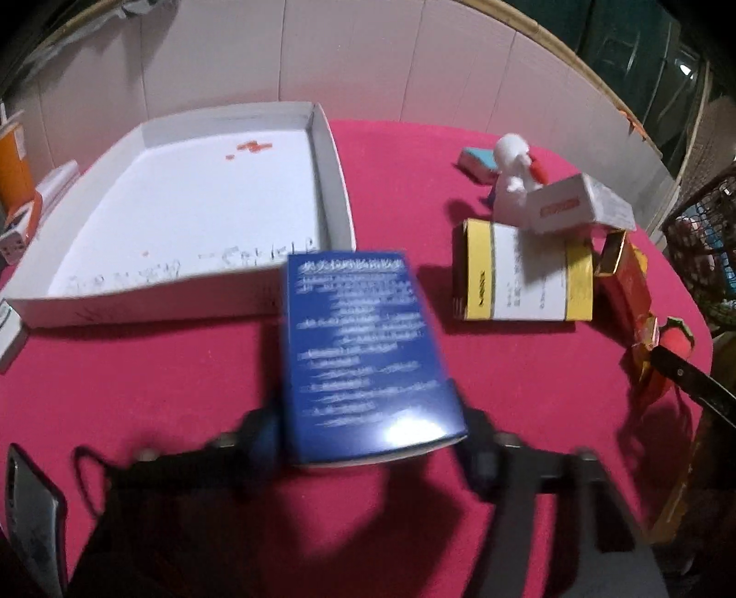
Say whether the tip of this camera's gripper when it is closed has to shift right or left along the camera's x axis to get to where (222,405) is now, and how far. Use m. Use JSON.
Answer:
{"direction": "left", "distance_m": 0.064}

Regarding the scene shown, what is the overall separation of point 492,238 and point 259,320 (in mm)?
132

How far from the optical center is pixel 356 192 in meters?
0.225

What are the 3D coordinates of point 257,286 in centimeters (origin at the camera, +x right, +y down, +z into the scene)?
(-5.2, -1.1, 12.9)

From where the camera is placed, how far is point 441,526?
0.295 ft

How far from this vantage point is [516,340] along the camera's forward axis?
0.154m

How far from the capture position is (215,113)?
0.265 metres

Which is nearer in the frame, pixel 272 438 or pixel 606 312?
pixel 272 438

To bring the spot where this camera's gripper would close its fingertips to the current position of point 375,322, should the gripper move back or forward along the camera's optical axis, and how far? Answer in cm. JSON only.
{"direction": "back", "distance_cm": 3.7}

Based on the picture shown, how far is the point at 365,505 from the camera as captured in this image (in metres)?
0.094

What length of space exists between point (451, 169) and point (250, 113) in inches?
10.51

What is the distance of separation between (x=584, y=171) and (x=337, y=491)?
3.249 feet

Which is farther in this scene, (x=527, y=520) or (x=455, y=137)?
(x=455, y=137)

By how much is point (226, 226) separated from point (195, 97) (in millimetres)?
279

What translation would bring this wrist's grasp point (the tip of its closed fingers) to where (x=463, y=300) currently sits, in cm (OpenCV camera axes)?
(5.1, -3.9, 1.0)

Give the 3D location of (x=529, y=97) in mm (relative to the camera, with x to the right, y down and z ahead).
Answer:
(339, -436, 385)

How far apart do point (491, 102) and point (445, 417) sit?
1.851 ft

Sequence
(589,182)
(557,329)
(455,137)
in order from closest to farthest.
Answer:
(589,182), (557,329), (455,137)

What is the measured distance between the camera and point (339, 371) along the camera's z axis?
0.083 m

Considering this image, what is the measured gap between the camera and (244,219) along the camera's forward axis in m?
0.184

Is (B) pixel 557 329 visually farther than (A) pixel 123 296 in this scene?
Yes

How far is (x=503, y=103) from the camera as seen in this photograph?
1.292 feet

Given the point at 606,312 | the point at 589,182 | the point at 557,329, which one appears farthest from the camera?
the point at 606,312

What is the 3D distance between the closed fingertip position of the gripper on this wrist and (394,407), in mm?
52

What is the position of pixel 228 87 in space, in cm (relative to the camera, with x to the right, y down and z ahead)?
(-18.7, -30.3, 26.3)

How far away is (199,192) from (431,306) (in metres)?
0.211

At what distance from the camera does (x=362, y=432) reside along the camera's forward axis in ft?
0.245
